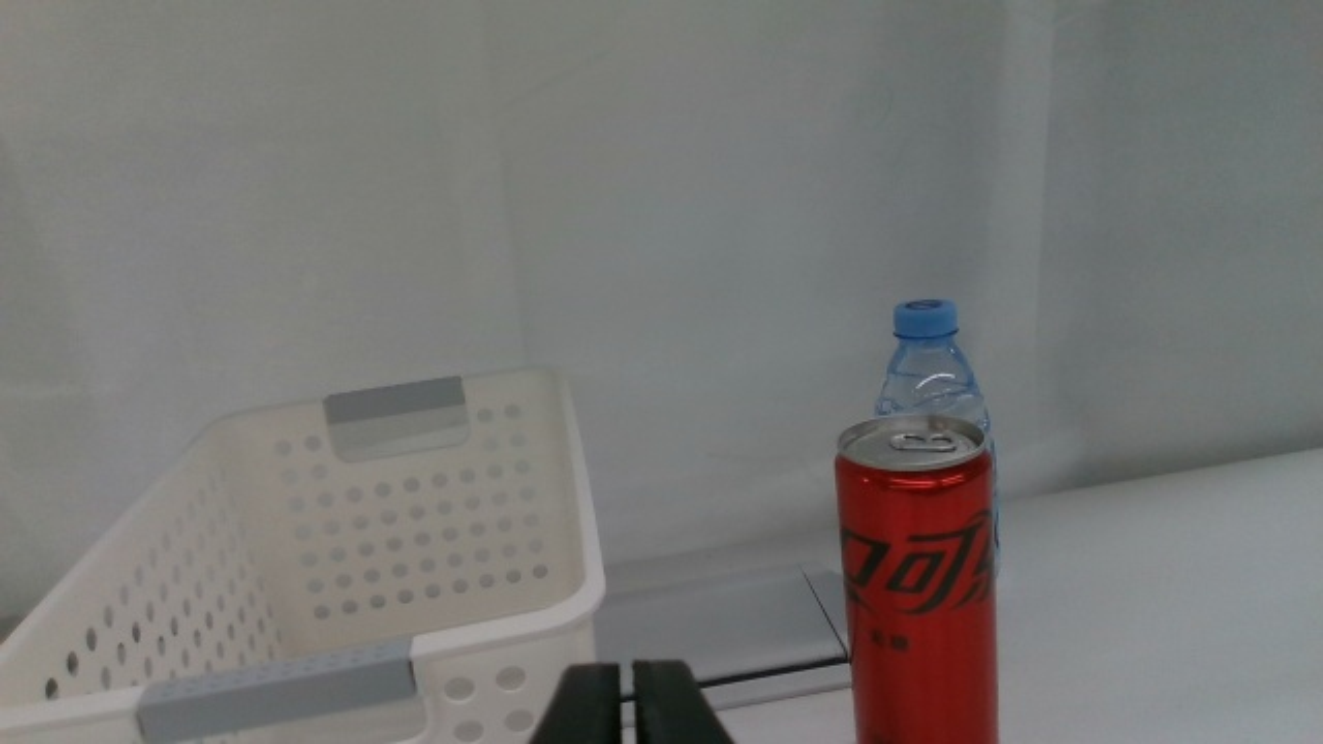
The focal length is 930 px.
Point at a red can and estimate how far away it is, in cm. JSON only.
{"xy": [947, 670], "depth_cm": 32.8}
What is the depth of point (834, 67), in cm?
50.8
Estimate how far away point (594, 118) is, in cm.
50.1
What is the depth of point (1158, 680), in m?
0.397
